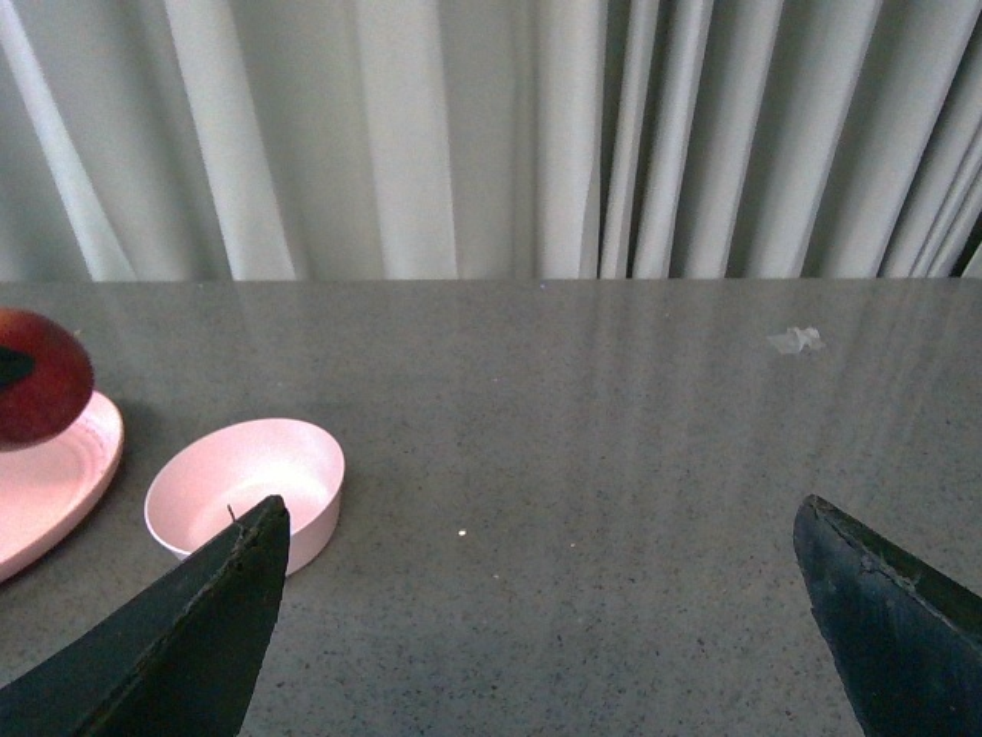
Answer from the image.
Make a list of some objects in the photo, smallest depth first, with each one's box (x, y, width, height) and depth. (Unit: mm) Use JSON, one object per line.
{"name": "pink bowl", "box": [144, 418, 200, 158], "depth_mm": 416}
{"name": "pink plate", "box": [0, 392, 123, 190], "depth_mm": 432}
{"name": "white plastic scrap", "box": [767, 327, 58, 28], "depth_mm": 605}

